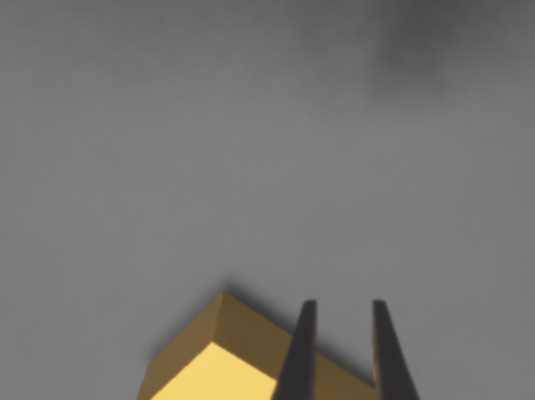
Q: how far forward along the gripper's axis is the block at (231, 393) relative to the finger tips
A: 1.6 in forward.
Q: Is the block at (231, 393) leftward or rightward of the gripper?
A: Pretty sure it's left.
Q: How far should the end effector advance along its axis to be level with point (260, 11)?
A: 2.4 in along the approach axis.
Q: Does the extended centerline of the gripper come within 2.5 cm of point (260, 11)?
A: no
